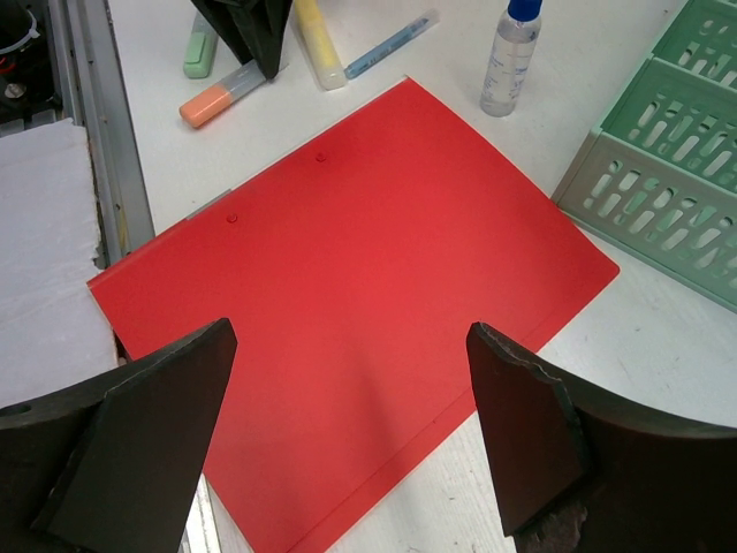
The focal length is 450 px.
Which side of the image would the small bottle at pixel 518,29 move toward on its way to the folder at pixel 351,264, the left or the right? Left.
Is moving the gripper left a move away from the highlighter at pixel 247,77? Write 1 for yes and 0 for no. 0
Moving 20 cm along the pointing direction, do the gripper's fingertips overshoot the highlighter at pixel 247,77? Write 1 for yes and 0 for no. 0
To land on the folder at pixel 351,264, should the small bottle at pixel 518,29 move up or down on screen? Down.
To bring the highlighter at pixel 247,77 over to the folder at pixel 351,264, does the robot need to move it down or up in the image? Down.
